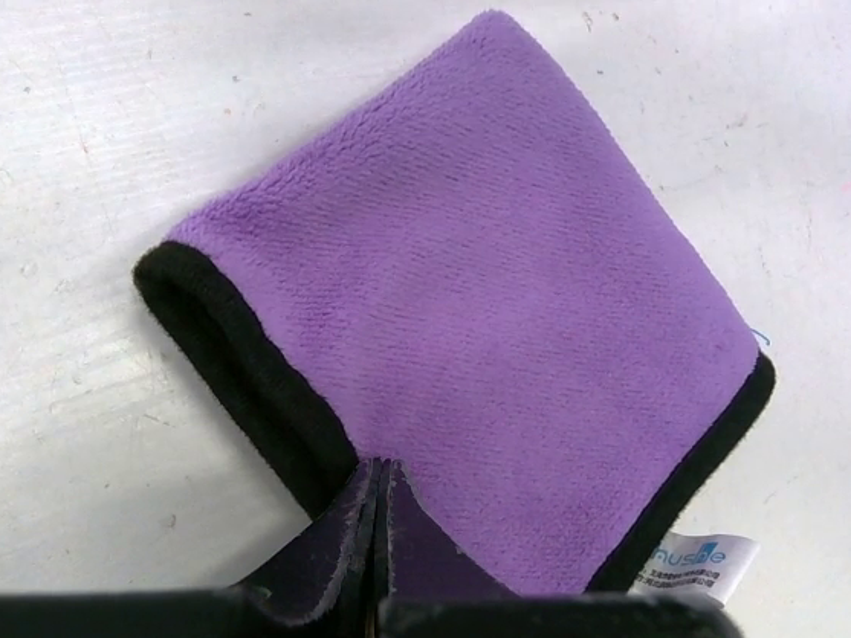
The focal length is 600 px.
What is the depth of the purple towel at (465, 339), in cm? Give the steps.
Real size: about 14.9 cm
Edge pixels: (319, 136), (633, 572)
Size in the image = sqrt((633 - 319)^2 + (572 - 136)^2) = 537 px
Depth = focal length * real size / size in the image = 600 * 14.9 / 537 = 16.6 cm
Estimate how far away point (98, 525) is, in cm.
13.6
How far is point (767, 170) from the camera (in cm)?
25.2
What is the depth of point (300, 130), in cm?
16.8
